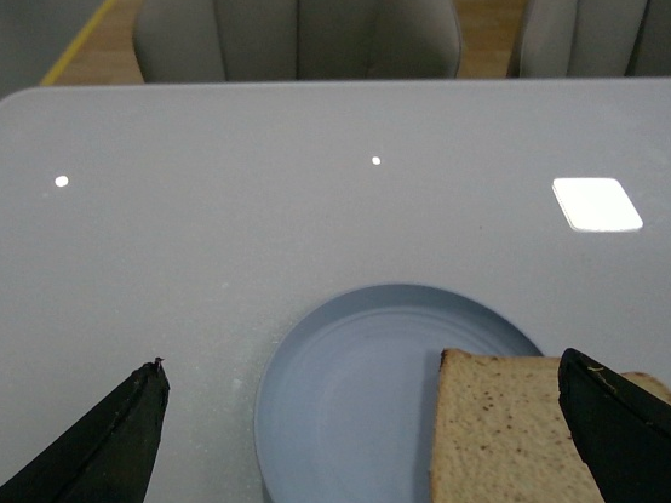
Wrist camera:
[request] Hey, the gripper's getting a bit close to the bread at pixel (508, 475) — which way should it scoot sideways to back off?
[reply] left
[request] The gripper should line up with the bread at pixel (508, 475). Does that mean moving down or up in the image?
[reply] down
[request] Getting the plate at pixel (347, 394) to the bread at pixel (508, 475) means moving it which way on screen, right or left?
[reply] right
